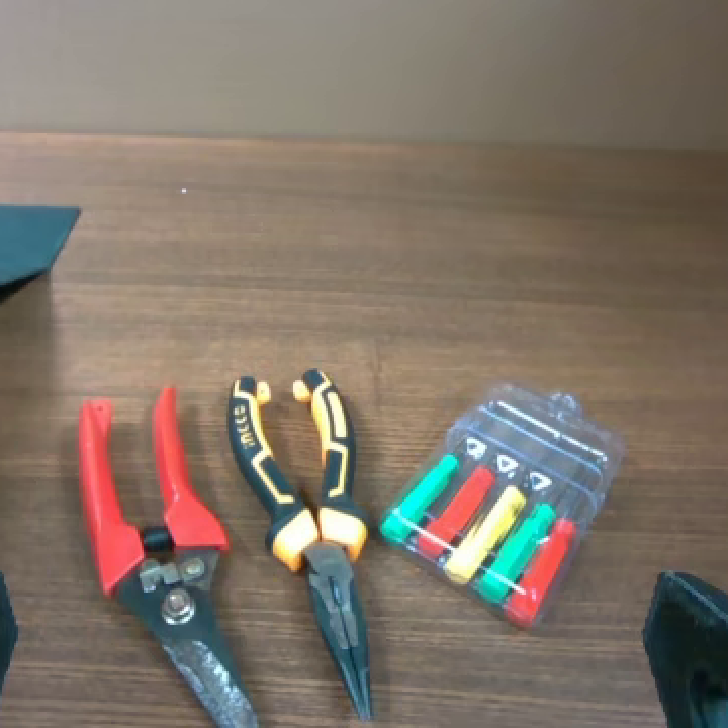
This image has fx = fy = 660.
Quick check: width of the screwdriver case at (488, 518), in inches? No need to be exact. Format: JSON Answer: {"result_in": 3}
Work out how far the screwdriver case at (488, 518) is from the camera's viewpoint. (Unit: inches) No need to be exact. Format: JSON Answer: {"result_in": 11}
